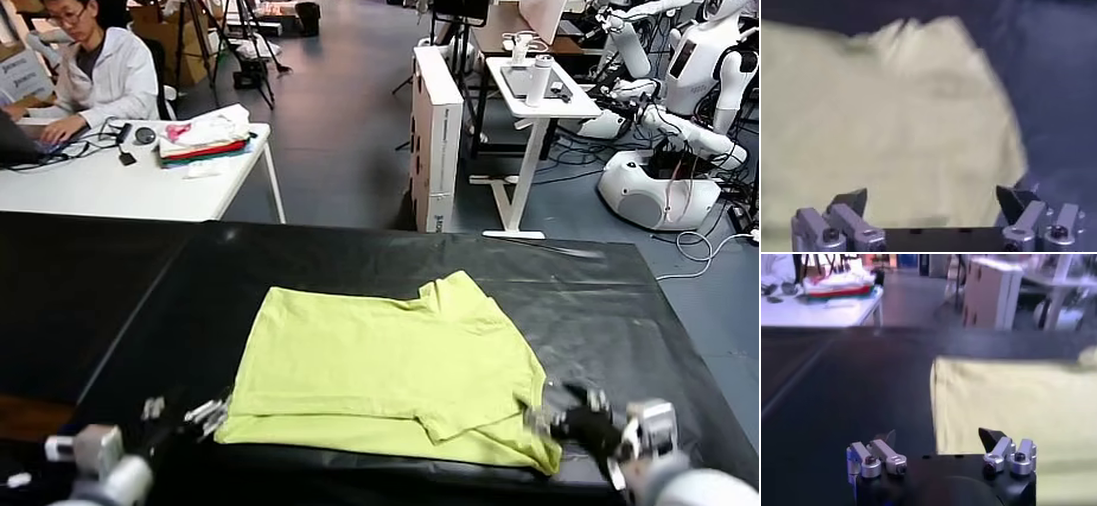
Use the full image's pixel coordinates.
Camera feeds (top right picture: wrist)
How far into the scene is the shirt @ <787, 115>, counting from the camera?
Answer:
about 14.9 inches
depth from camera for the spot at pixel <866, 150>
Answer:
about 13.5 inches
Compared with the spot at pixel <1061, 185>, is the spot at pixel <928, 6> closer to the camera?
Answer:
no
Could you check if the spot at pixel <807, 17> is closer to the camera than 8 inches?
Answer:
no
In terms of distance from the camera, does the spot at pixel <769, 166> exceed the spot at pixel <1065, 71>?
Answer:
no
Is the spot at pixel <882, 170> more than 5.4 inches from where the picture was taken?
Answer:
yes
